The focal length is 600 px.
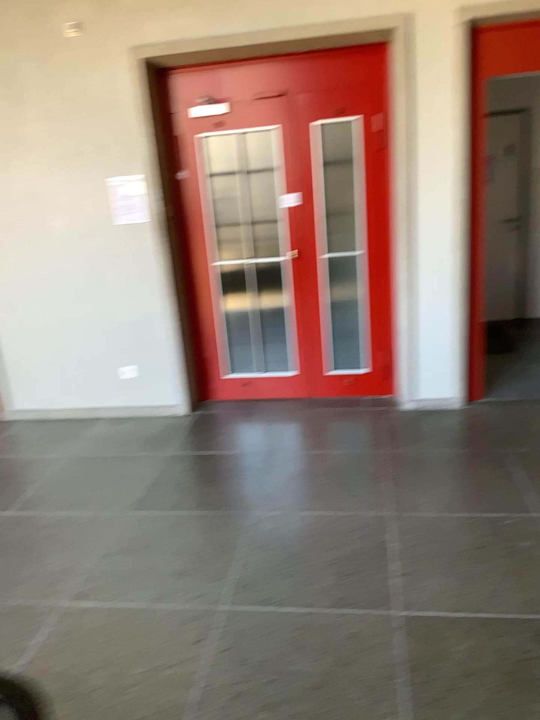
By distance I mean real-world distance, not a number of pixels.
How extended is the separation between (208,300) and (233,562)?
7.18 ft

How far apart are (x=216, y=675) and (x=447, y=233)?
2889mm

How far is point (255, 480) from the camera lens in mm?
3385

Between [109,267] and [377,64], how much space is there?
2.22 meters

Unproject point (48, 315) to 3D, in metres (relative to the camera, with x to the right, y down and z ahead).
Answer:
(-1.60, -0.27, 4.33)

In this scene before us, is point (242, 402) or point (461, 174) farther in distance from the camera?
point (242, 402)

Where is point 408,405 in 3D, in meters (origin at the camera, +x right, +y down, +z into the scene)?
(0.97, 0.37, 4.18)

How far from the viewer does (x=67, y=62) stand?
382cm

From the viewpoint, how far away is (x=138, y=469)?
3.63 meters

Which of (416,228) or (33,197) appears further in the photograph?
(33,197)

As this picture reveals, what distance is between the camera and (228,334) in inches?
176

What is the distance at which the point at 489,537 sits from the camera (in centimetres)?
267

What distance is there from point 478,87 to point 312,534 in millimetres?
2855

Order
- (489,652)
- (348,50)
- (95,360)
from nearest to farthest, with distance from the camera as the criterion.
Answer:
(489,652), (348,50), (95,360)

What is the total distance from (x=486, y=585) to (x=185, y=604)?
1.20 meters

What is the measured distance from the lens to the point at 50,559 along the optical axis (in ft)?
9.12

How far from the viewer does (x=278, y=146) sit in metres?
4.03

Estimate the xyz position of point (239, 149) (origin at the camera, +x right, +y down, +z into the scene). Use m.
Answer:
(-0.20, -1.38, 4.07)

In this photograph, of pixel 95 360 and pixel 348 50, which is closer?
pixel 348 50

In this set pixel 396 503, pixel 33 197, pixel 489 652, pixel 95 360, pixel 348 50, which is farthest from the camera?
pixel 95 360

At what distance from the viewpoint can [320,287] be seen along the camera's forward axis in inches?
168

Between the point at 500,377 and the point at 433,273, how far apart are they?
139 centimetres

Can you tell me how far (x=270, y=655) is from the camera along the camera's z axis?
211cm
